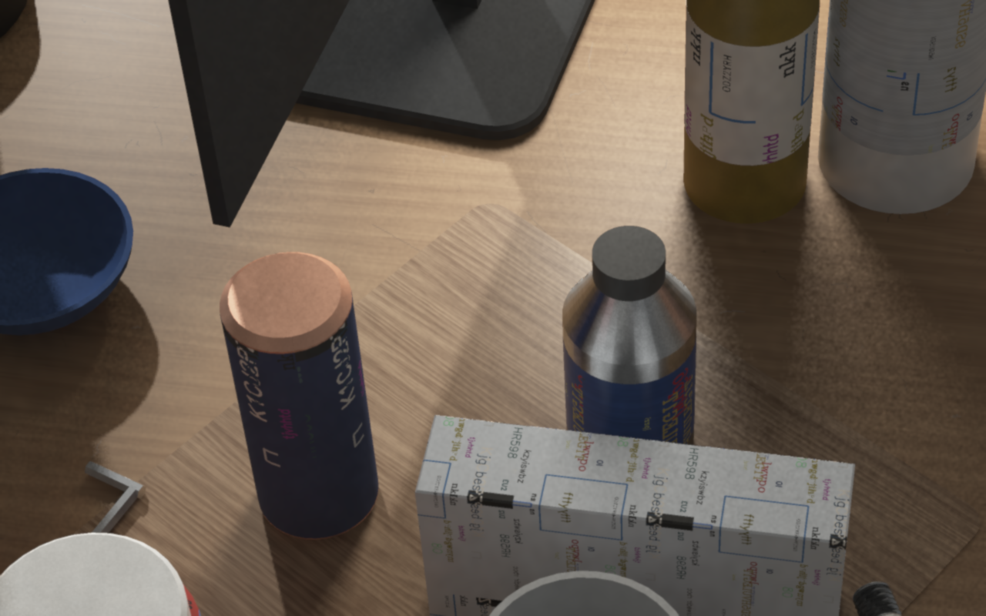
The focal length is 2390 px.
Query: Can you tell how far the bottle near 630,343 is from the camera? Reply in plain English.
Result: Around 38.5 inches.
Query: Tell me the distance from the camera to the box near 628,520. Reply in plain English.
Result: Close to 36.5 inches.
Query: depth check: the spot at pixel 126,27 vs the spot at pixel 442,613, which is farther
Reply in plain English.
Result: The spot at pixel 126,27 is further.
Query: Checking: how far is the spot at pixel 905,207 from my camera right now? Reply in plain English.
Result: Depth: 45.0 inches.
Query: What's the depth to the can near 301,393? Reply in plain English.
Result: 37.6 inches or so.
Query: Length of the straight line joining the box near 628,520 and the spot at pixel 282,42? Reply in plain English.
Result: Roughly 10.8 inches in a straight line.
